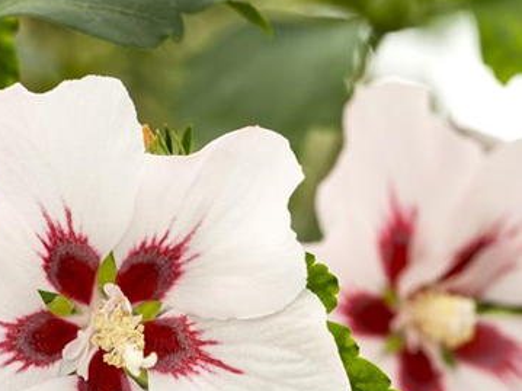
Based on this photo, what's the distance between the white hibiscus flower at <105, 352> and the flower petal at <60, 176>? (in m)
0.041 m.
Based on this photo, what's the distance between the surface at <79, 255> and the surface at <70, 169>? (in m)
0.024 m.
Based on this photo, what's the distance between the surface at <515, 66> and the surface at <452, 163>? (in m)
0.094 m.
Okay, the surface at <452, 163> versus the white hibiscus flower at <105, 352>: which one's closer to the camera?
The white hibiscus flower at <105, 352>.
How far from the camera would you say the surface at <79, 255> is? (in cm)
43.4 cm.
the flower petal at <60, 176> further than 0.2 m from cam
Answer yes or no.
Yes.
